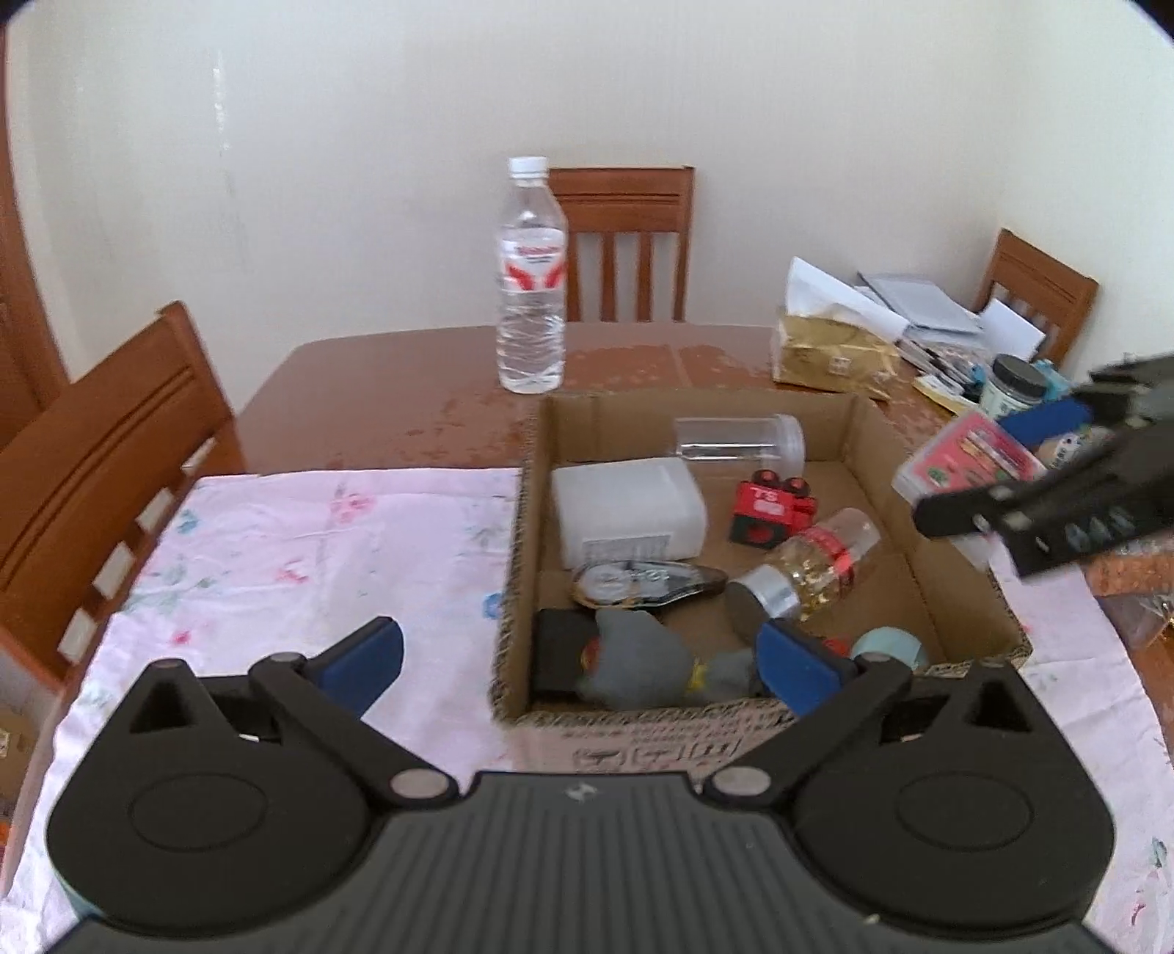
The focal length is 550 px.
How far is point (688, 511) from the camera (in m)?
0.31
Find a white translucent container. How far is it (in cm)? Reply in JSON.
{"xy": [617, 508], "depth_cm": 30.7}
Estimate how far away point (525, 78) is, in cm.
92.2
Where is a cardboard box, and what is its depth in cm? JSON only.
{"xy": [919, 584], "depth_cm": 29.7}
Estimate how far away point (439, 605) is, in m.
0.32
